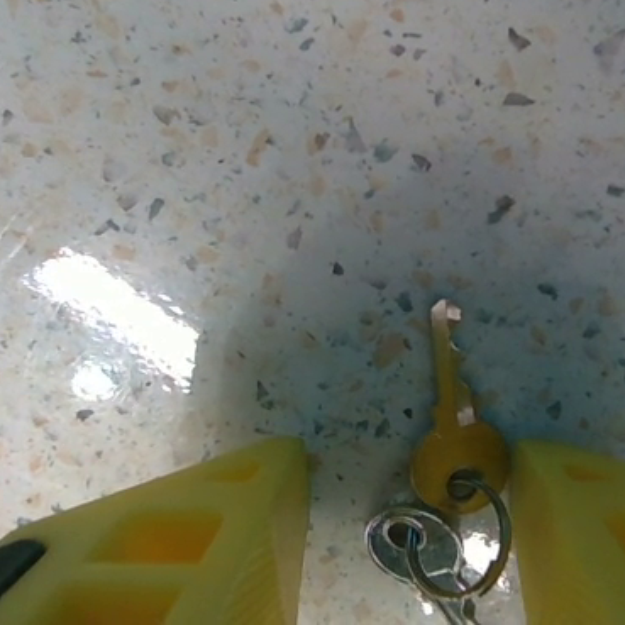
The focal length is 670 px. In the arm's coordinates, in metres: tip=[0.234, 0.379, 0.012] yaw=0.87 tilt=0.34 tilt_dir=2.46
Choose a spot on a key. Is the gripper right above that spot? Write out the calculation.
Key: pixel (461, 446)
Where the gripper would land: (408, 471)
Offset right in the picture ≈ 0.007 m
Offset up in the picture ≈ 0.004 m
Picture right, in the arm's axes = (cos(yaw), sin(yaw)) = (cos(0.87), sin(0.87)) = (0.645, 0.764)
Picture up, in the arm's axes = (-sin(yaw), cos(yaw)) = (-0.764, 0.645)
Move = offset right * picture right + offset up * picture up = 0.007 * (0.645, 0.764) + 0.004 * (-0.764, 0.645) = (0.001, 0.008) m
Target = tip + move = (0.234, 0.379) + (0.001, 0.008) = (0.235, 0.387) m
Distance to move = sqrt(0.001^2 + 0.008^2) = 0.008 m
Lined up (within 0.02 m)? 0.008 < 0.02, so yes
